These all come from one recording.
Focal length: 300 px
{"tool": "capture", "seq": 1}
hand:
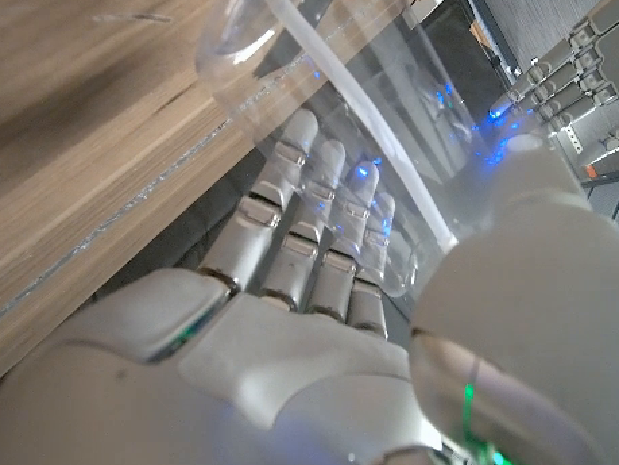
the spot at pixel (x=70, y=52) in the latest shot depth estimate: 12.1 cm
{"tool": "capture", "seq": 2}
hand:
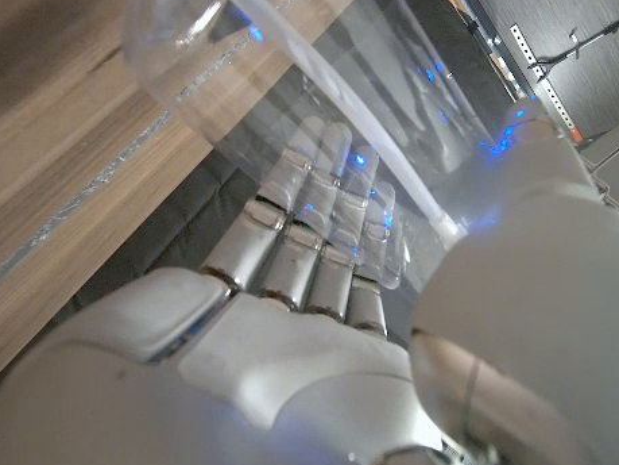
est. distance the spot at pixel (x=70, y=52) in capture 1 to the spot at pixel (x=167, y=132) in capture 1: 11.9 cm
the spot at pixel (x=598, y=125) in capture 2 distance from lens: 188.8 cm
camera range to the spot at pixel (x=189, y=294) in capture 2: 7.3 cm
